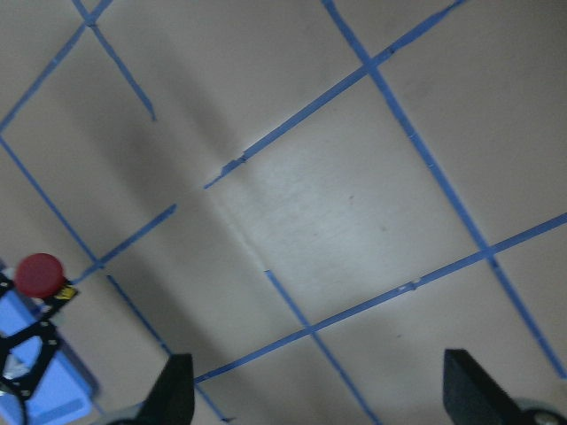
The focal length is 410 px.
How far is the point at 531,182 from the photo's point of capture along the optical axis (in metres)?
0.416

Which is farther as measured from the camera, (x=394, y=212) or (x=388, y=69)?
(x=394, y=212)

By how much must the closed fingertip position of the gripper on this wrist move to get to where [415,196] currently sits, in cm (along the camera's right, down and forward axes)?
(13.0, -7.5, 29.5)

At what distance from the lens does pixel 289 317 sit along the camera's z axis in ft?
1.833

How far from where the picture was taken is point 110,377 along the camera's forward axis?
0.712 metres

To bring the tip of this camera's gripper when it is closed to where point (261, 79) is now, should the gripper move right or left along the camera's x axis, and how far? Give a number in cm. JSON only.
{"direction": "left", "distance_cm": 4.1}

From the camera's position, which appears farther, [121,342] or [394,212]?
[121,342]

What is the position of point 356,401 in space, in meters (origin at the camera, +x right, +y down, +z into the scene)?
(0.096, 0.271, 0.577)

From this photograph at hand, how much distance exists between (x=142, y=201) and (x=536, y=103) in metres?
0.479

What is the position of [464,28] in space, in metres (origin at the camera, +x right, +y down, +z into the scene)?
(0.167, -0.172, 0.387)

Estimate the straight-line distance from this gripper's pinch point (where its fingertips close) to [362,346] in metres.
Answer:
0.411

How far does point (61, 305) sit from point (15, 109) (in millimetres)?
320

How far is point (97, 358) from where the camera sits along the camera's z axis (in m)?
0.704

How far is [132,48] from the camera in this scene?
0.489 metres

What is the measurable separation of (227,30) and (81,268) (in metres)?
0.430

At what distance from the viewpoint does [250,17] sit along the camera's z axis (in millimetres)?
439

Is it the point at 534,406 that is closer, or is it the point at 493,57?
the point at 493,57

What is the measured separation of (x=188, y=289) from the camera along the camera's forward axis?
1.945 feet

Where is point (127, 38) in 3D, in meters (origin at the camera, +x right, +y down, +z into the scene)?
(-0.192, -0.204, 0.487)

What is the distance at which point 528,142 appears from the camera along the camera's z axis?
40.4 cm

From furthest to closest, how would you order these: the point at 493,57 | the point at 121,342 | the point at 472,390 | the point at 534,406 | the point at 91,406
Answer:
1. the point at 91,406
2. the point at 121,342
3. the point at 534,406
4. the point at 493,57
5. the point at 472,390

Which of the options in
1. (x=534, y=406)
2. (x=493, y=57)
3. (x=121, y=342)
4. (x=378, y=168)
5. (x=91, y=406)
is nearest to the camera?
(x=493, y=57)

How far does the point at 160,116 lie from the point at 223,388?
1.384ft

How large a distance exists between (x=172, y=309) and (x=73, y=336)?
0.225 m

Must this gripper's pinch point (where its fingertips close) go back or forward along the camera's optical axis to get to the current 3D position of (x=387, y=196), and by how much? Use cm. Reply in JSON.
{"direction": "forward", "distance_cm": 30.3}

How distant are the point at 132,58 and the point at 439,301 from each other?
0.471m

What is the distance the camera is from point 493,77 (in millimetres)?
394
